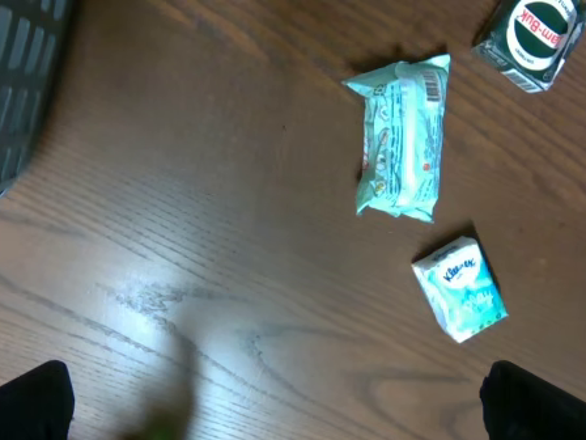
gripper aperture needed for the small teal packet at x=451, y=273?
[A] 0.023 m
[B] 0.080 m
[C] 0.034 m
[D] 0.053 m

[D]

